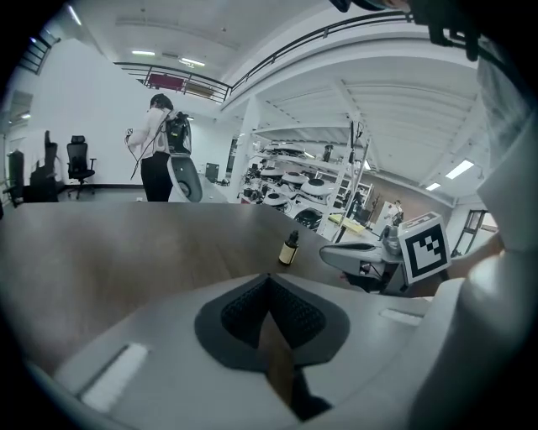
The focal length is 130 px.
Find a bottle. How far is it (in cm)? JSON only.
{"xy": [290, 247], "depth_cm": 25.2}
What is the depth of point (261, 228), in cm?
41.1
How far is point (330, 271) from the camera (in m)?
0.276
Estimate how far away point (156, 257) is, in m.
0.178
